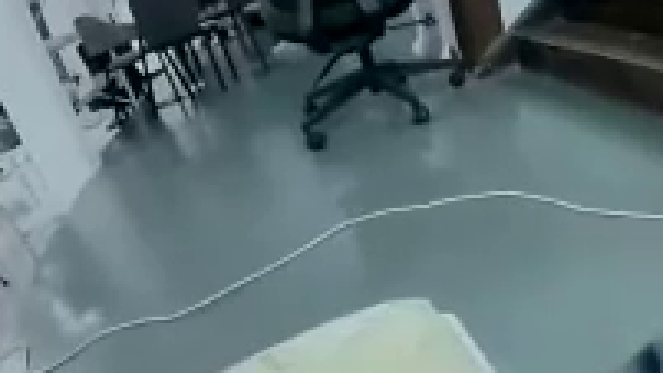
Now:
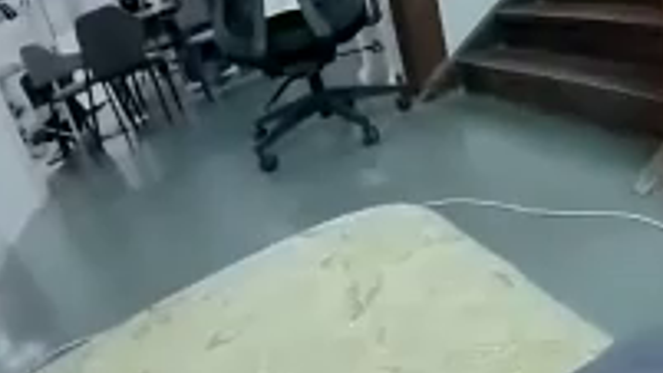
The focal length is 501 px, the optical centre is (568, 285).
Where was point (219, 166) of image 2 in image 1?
[273, 139]
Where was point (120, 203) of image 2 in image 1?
[175, 172]
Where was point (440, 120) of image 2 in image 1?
[494, 98]
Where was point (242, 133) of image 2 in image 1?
[294, 107]
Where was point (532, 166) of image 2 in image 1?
[589, 156]
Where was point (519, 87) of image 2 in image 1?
[578, 66]
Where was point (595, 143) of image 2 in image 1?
[657, 132]
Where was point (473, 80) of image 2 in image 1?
[529, 56]
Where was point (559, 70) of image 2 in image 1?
[620, 50]
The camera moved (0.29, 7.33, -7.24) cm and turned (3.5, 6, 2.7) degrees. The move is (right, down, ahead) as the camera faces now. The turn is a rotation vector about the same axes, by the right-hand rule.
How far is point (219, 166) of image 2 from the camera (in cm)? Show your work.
Match in image 1: (273, 139)
Lens distortion: too large to triangulate
Depth ~ 174.2 cm
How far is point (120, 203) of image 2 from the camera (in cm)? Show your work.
Match in image 1: (175, 172)
Lens distortion: too large to triangulate
Depth ~ 163.2 cm
